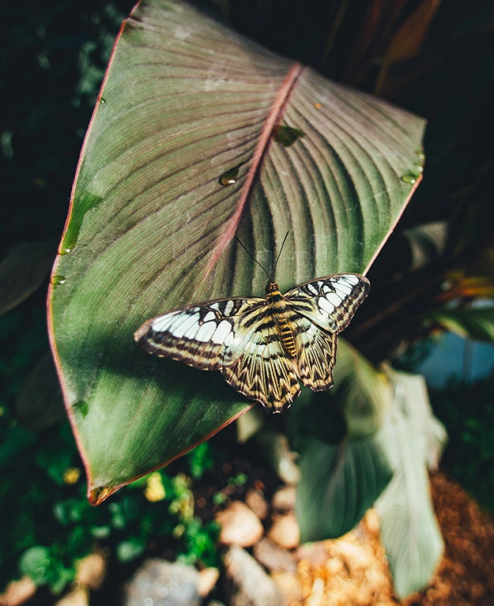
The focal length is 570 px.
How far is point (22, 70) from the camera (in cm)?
38.7
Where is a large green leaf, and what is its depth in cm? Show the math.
Pixel: (411, 484)
Opposite edges: (408, 374), (411, 592)
Size in the image = sqrt((411 - 408)^2 + (592 - 374)^2) = 218 px
True size: about 18.7 cm
Depth = focal length * true size / size in the image = 570 * 18.7 / 218 = 48.9 cm
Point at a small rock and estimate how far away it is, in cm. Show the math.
Pixel: (239, 525)
Opposite edges: (223, 510), (256, 542)
Size in the image = sqrt((256 - 223)^2 + (542 - 510)^2) = 46 px
True size: about 4.3 cm
Depth = focal length * true size / size in the image = 570 * 4.3 / 46 = 53.3 cm
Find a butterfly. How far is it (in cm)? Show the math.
Pixel: (262, 337)
Opposite edges: (147, 350), (348, 325)
Size in the image = sqrt((348 - 147)^2 + (350 - 325)^2) = 203 px
True size: about 8.0 cm
Depth = focal length * true size / size in the image = 570 * 8.0 / 203 = 22.5 cm
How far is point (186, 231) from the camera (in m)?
0.224
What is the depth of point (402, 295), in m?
0.491
